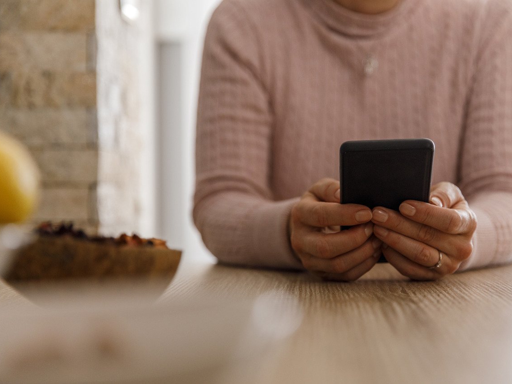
What's the depth to the black smartphone? Tell me briefly.
About 24.1 in.
Let me know the depth of the spot at pixel (x=424, y=150). Tell me briefly.
About 23.6 in from the camera.
Is the spot at pixel (x=483, y=236) set back farther from the camera than the spot at pixel (x=384, y=223)? Reply YES or NO.
YES.
Estimate the distance from the camera to the spot at pixel (x=405, y=174). Answer in a sentence.
The camera is 24.2 in from the spot at pixel (x=405, y=174).
